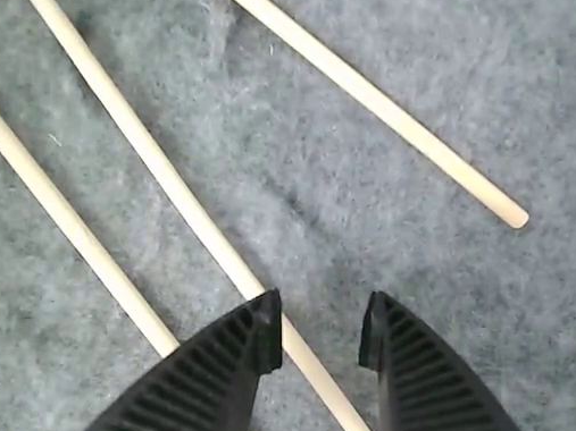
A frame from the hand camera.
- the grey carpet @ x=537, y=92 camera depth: 14.2 centimetres.
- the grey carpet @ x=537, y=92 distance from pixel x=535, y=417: 9.1 centimetres.
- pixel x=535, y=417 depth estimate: 13.7 centimetres.
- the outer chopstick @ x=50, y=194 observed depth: 14.5 centimetres.
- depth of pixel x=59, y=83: 14.7 centimetres.
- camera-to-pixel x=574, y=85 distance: 14.1 centimetres.
